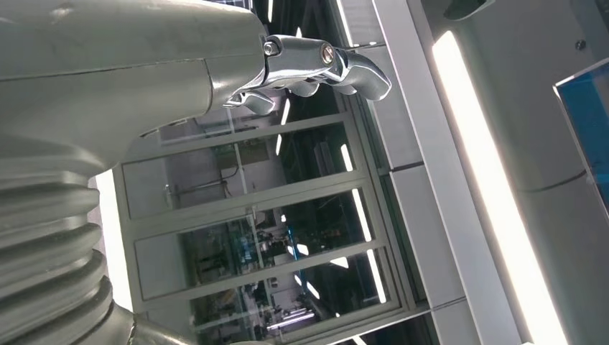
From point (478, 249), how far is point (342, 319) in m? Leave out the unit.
1.16

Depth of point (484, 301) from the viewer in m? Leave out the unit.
2.17

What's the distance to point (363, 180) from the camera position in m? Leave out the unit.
2.66

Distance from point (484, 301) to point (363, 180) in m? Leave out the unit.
1.25

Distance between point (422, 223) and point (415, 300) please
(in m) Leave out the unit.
0.63

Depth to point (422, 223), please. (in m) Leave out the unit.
2.45

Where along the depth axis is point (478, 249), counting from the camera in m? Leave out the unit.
2.24

